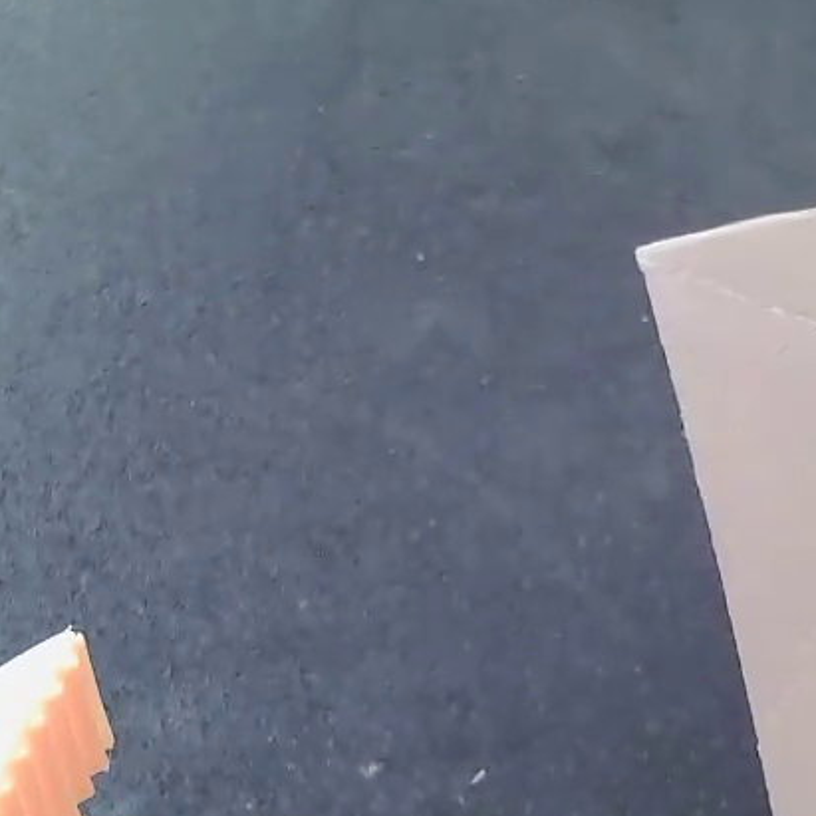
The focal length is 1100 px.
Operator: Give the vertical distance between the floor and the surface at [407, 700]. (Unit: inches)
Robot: approximately 0.0 in
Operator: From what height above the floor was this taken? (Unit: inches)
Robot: approximately 10.8 in
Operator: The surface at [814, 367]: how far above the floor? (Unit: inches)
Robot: approximately 5.7 in
